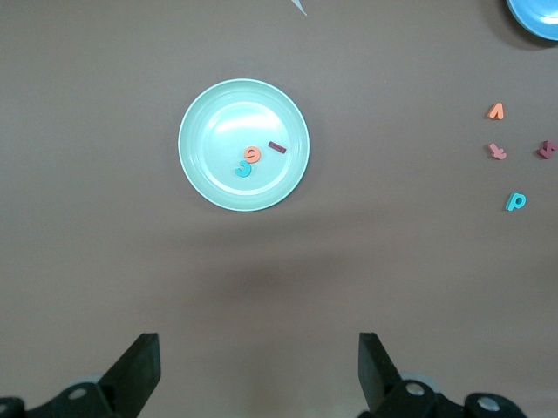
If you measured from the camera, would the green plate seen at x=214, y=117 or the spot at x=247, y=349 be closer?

The green plate seen at x=214, y=117

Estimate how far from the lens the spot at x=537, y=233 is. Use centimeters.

Approx. 57.9 cm

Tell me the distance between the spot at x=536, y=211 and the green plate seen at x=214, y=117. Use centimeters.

Approx. 56.0 cm

